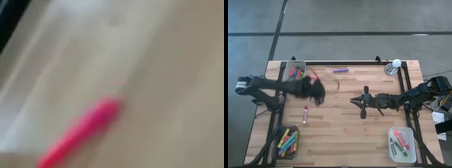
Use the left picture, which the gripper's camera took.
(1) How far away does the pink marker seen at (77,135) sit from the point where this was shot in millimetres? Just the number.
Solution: 303
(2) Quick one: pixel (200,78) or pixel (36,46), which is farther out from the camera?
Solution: pixel (36,46)
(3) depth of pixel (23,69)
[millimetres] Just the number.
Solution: 359
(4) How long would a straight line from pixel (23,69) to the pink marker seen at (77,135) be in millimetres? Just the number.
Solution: 90
